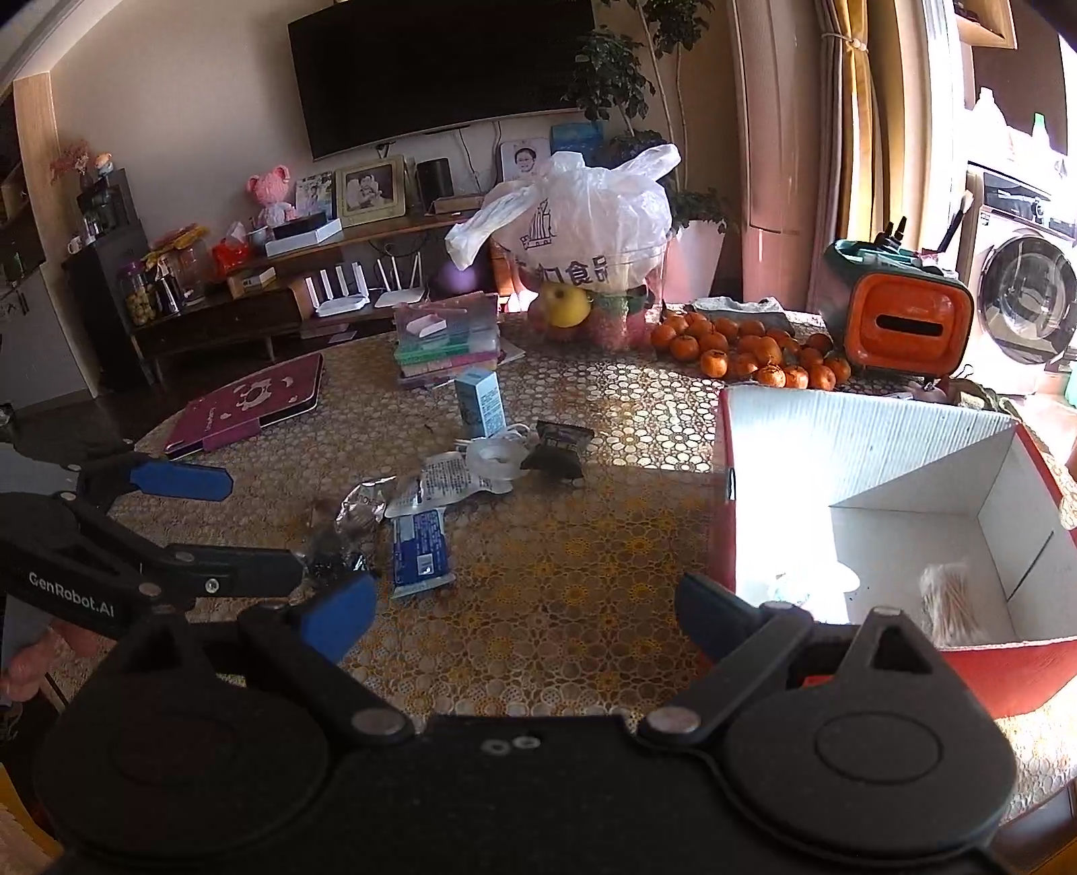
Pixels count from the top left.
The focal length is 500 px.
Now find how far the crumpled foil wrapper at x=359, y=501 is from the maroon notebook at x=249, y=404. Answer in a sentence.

That's roughly 350 mm.

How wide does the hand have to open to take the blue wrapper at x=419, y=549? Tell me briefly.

45 mm

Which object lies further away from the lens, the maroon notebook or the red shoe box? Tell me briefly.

Probably the maroon notebook.

